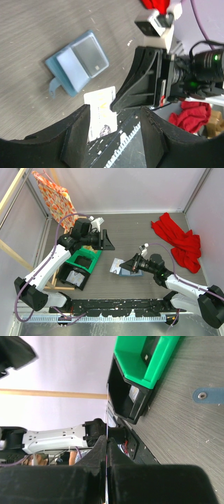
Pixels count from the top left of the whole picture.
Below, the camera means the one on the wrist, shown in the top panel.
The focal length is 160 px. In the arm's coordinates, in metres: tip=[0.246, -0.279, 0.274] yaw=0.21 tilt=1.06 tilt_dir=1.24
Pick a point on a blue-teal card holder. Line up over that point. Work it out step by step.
Blue-teal card holder: pixel (77, 63)
Going straight down, the gripper lands at: (36, 94)
Gap right in the image ≈ 0.086 m
Gap up in the image ≈ 0.071 m
Image right, in the arm's axes = (cos(yaw), sin(yaw)) = (cos(0.21), sin(0.21)) = (0.978, 0.208)
Image up, in the arm's axes = (-sin(yaw), cos(yaw)) = (-0.208, 0.978)
Move = gap right * image right + gap up * image up = 0.086 * (0.978, 0.208) + 0.071 * (-0.208, 0.978) = (0.069, 0.087) m
Goal = tip + move = (0.246, -0.279) + (0.069, 0.087) = (0.315, -0.192) m
Distance to move = sqrt(0.069^2 + 0.087^2) = 0.111 m
Already lined up (within 0.02 m)? 0.111 >= 0.02, so no
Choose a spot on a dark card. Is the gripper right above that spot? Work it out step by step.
Dark card: pixel (90, 56)
Going straight down, the gripper lands at: (36, 94)
Gap right in the image ≈ 0.119 m
Gap up in the image ≈ 0.090 m
Image right, in the arm's axes = (cos(yaw), sin(yaw)) = (cos(0.21), sin(0.21)) = (0.978, 0.208)
Image up, in the arm's axes = (-sin(yaw), cos(yaw)) = (-0.208, 0.978)
Move = gap right * image right + gap up * image up = 0.119 * (0.978, 0.208) + 0.090 * (-0.208, 0.978) = (0.098, 0.113) m
Goal = tip + move = (0.246, -0.279) + (0.098, 0.113) = (0.344, -0.166) m
Distance to move = sqrt(0.098^2 + 0.113^2) = 0.150 m
Lined up (within 0.02 m)? 0.150 >= 0.02, so no
